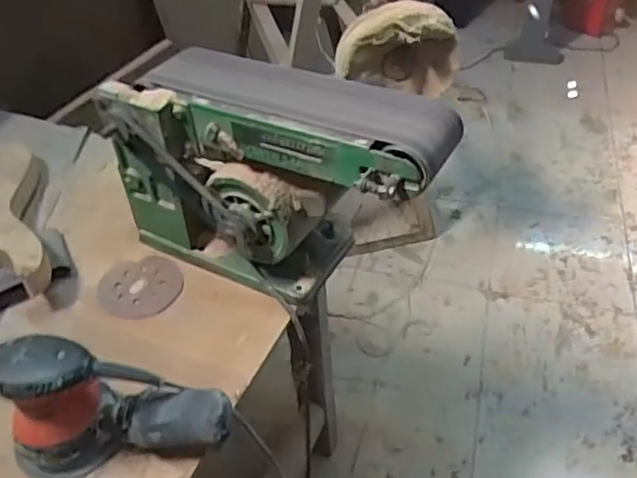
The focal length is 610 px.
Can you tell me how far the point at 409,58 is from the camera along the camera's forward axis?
120.0cm

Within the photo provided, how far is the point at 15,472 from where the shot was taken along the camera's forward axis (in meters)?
0.656

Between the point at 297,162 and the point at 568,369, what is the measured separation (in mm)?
1172

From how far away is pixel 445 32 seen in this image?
47.15 inches

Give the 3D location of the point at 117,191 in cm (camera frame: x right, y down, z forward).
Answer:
(-32.0, -7.6, 96.4)

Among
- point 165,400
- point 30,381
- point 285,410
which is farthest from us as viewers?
point 285,410

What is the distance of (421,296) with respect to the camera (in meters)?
1.703

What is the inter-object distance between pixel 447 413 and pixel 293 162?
0.979 m

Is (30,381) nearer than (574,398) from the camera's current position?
Yes

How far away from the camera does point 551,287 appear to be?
5.676ft

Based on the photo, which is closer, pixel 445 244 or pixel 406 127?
pixel 406 127

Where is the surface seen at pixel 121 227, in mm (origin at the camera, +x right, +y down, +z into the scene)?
(-295, -17, 910)

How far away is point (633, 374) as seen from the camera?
1.519 metres

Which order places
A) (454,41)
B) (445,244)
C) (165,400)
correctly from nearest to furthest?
(165,400) < (454,41) < (445,244)

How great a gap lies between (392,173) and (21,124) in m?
0.789

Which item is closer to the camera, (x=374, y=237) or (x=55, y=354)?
(x=55, y=354)

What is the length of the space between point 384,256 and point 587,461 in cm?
74.5

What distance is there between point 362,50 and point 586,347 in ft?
3.231

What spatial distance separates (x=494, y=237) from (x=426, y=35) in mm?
868

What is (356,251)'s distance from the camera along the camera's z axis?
1.810 metres

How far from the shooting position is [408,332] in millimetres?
1628

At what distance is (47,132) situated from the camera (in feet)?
3.591

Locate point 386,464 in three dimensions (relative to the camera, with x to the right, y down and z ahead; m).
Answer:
(0.152, 0.504, 1.353)
